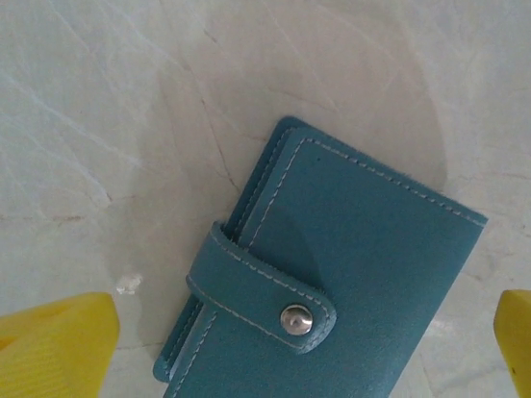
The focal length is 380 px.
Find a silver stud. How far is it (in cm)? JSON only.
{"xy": [295, 320], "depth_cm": 11.2}
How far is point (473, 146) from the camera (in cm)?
13.7
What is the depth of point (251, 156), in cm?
12.7
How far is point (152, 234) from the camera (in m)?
0.13
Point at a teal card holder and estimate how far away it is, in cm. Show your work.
Position in the image: (385, 255)
Opposite edges: (203, 244), (412, 352)
Size in the image = √((412 − 203)² + (352 − 244)²) = 235 px
Actual size ≈ 7.7 cm
Distance = focal length × actual size ÷ size in the image = 380 × 7.7 ÷ 235 = 12.5 cm
